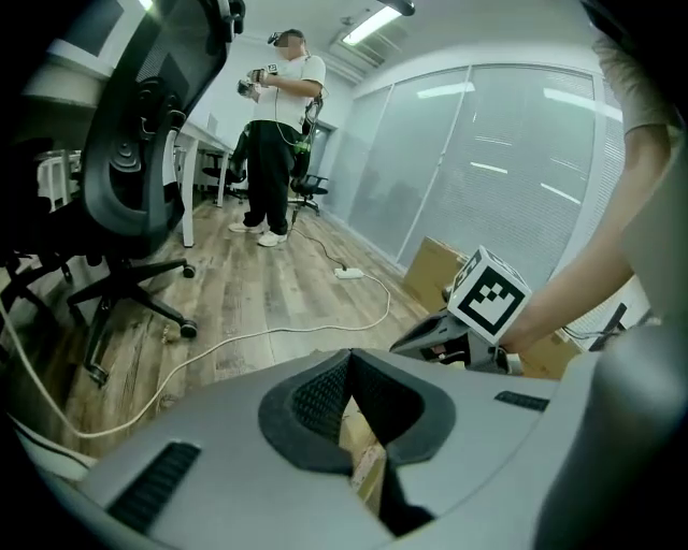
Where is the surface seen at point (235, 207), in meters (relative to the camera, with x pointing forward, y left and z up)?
(1.954, 1.592, 0.942)

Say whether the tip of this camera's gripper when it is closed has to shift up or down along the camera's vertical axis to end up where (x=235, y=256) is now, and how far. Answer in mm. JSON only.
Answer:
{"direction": "up", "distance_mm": 173}

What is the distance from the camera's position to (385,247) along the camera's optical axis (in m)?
1.774

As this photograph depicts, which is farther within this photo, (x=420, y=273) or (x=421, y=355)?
(x=420, y=273)

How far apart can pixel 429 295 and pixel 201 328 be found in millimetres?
1290

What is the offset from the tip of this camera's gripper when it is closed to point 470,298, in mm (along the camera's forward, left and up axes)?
(34, -120, 28)

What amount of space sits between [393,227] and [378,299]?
3.068ft

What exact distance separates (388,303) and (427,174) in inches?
48.93

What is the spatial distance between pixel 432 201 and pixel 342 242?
41.71 inches

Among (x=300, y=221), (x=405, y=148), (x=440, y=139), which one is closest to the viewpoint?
(x=440, y=139)

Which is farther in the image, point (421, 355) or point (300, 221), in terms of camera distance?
point (300, 221)

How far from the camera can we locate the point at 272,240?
1295 mm

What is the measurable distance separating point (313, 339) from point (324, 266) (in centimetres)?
67.5

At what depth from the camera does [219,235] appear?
114.6cm

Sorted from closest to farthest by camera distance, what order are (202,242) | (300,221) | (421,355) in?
(421,355)
(202,242)
(300,221)

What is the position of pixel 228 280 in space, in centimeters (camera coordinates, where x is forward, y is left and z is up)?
(76.7, 64.9, -4.0)

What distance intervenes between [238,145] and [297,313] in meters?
2.307

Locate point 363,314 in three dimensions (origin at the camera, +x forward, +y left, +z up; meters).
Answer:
(0.899, -0.094, -0.232)

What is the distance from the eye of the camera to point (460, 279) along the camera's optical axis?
0.532ft

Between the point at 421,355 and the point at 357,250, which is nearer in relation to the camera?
the point at 421,355

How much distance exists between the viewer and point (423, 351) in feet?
0.697

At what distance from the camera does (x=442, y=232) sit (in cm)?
123.1

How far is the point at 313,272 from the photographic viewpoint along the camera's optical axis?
112.1 centimetres

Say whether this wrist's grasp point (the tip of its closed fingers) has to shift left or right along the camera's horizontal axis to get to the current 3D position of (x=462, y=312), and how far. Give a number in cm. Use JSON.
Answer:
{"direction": "right", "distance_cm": 11.4}

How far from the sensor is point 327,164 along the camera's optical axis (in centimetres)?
287.1

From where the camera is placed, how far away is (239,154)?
1580 millimetres

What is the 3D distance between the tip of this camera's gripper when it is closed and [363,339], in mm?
682
